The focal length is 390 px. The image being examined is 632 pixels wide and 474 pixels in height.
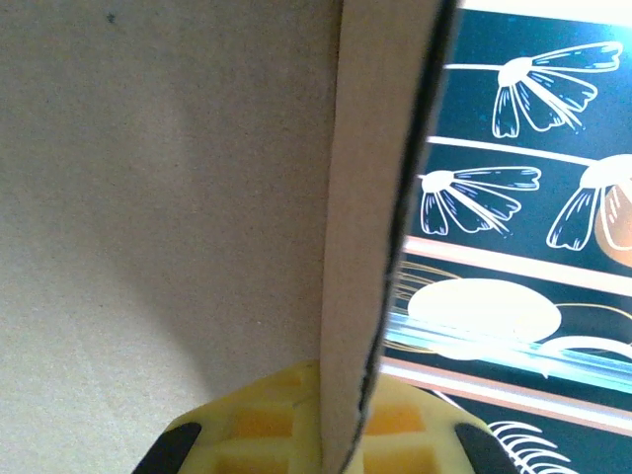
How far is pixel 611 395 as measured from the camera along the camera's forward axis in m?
0.664

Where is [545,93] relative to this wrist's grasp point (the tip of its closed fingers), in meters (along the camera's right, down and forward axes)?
(0.205, -0.164, 0.251)

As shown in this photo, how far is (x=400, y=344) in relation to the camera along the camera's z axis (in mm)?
766

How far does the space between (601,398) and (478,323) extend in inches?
9.17

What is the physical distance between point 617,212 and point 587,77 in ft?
0.619

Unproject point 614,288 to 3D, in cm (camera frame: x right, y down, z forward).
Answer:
(42.4, 7.0, 54.5)

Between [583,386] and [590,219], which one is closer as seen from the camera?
[590,219]

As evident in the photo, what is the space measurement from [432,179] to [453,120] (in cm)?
8.5

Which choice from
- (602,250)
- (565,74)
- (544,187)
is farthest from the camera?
(602,250)

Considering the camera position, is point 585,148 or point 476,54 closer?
point 476,54

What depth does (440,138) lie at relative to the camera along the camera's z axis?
41.1 centimetres

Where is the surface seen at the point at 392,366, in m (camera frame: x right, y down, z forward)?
(0.150, 0.244, 0.745)

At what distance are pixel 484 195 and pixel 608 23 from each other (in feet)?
0.664

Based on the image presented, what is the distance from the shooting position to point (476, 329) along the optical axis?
0.740 metres

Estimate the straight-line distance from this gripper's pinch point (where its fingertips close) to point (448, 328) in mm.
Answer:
728

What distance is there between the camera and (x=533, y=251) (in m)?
0.520

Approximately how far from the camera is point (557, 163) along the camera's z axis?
40.1cm

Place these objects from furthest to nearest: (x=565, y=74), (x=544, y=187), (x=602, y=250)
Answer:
(x=602, y=250), (x=544, y=187), (x=565, y=74)

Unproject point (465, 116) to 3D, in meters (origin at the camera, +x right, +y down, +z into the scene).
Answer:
(0.149, -0.121, 0.381)

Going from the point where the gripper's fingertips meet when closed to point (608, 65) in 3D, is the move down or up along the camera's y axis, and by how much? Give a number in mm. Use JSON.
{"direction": "up", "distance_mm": 175}

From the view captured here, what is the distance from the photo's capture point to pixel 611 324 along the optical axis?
2.045 feet

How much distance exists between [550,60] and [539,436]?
0.633 metres

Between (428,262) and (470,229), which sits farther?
(428,262)

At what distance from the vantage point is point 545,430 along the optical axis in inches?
26.57

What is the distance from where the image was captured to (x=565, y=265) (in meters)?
0.527

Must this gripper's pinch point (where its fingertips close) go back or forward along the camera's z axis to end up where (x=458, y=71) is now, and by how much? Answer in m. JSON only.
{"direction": "forward", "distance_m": 0.253}
